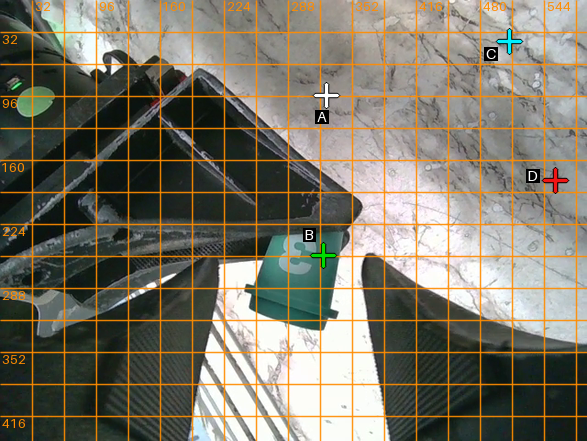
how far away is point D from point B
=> 0.209 meters
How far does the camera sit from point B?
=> 0.131 meters
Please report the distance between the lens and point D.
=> 0.247 meters
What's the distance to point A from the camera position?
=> 0.292 meters
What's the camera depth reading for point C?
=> 0.246 meters
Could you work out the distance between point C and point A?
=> 0.132 meters
